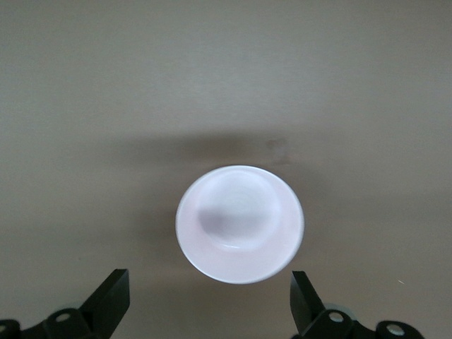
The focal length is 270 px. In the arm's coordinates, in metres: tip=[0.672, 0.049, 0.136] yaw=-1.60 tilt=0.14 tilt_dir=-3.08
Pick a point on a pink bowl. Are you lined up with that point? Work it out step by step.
Pink bowl: pixel (239, 223)
Where the gripper would land: (217, 198)
Error right in the picture ~ 0.025 m
Error up in the picture ~ -0.030 m
Picture right, in the arm's axes = (cos(yaw), sin(yaw)) = (cos(-1.60), sin(-1.60)) = (-0.029, -1.000)
Picture up, in the arm's axes = (-sin(yaw), cos(yaw)) = (1.000, -0.029)
Move = error right * picture right + error up * picture up = 0.025 * (-0.029, -1.000) + (-0.030) * (1.000, -0.029) = (-0.031, -0.024) m
New position = tip + move = (0.672, 0.049) + (-0.031, -0.024) = (0.641, 0.025) m
Distance to move = sqrt((-0.031)**2 + (-0.024)**2) = 0.039 m
Lined up (within 0.02 m)? 0.039 >= 0.02, so no
